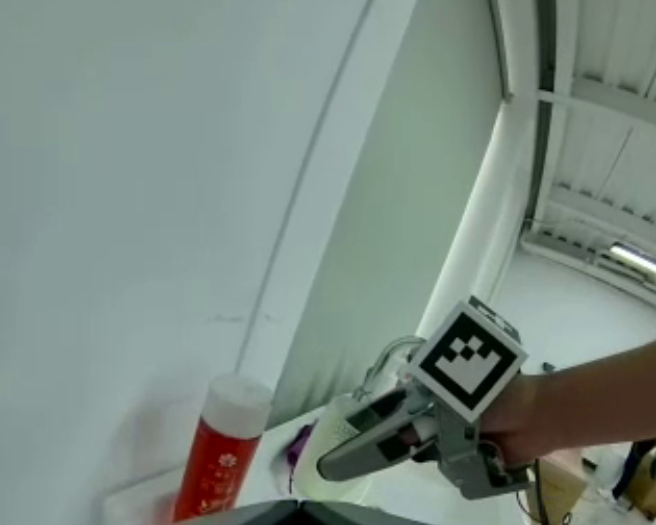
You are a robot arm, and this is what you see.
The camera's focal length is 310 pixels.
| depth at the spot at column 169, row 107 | 21.8 centimeters |
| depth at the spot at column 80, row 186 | 17.9 centimeters |
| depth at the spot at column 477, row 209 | 197.9 centimeters |
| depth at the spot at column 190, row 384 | 29.6 centimeters |
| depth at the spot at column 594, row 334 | 406.9 centimeters |
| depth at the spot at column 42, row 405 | 16.9 centimeters |
